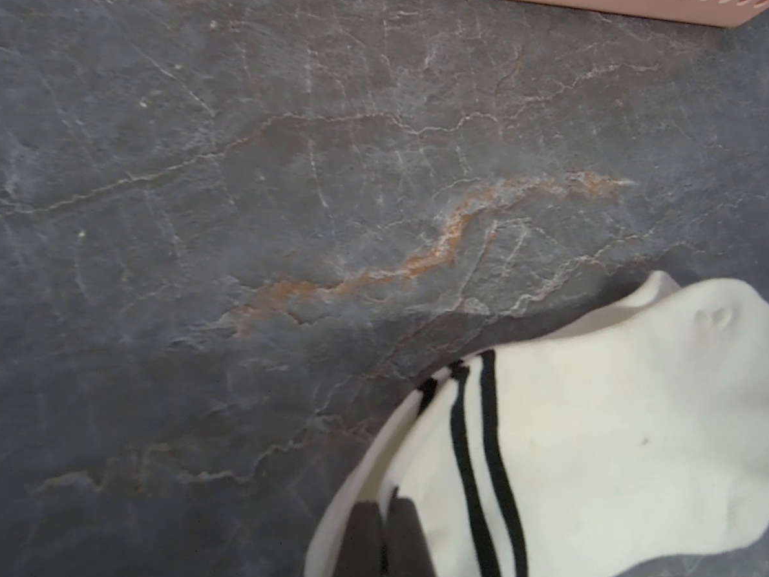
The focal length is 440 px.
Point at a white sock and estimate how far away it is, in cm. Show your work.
Position in the image: (643, 435)
Endpoints: (505, 346), (614, 575)
Apparent span = √((614 − 505)² + (575 − 346)²) = 254 px
Real span ≈ 8.3 cm
Distance = focal length × real span ÷ apparent span = 440 × 8.3 ÷ 254 = 14.4 cm
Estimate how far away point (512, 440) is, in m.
0.14
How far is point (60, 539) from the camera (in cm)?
10.1
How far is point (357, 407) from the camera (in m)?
0.13
